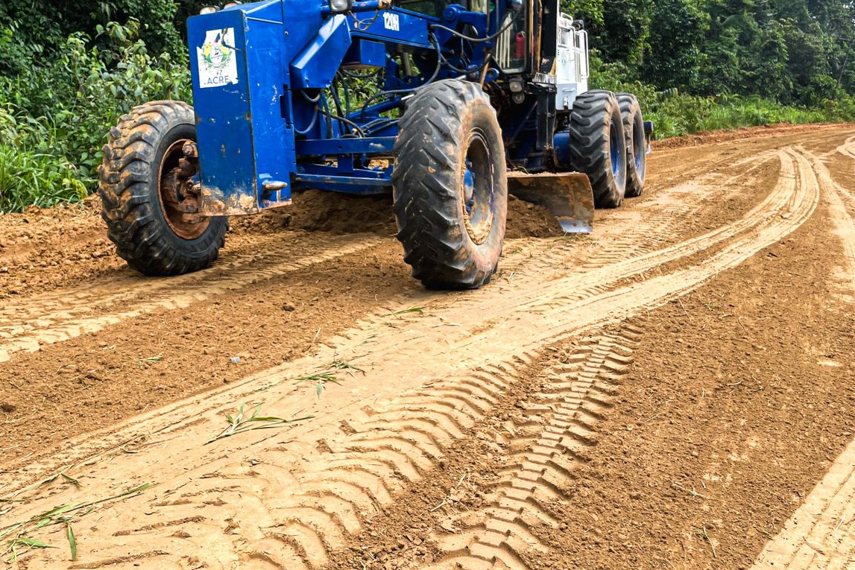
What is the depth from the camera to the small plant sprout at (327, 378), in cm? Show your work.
Edges: (298, 380), (364, 372)
Real span across the line of sight ≈ 28.2 cm
Apparent span = sqrt((364 - 298)^2 + (380 - 372)^2) = 66 px
Focal length ≈ 770 px
Depth = focal length * real span / apparent span = 770 * 28.2 / 66 = 329.0 cm
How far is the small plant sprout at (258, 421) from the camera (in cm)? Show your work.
Edges: (205, 443), (312, 418)
Real span across the line of sight ≈ 40.1 cm
Apparent span = sqrt((312 - 205)^2 + (443 - 418)^2) = 110 px
Depth = focal length * real span / apparent span = 770 * 40.1 / 110 = 280.7 cm
